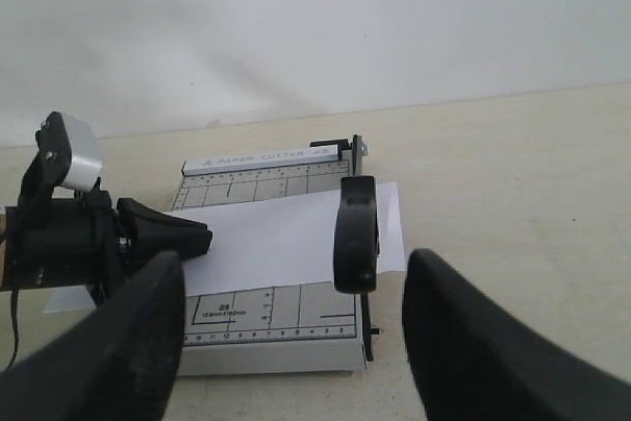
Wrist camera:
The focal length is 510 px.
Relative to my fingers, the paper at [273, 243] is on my left.
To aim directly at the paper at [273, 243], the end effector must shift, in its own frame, down.
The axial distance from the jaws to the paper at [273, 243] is 0.271 m.
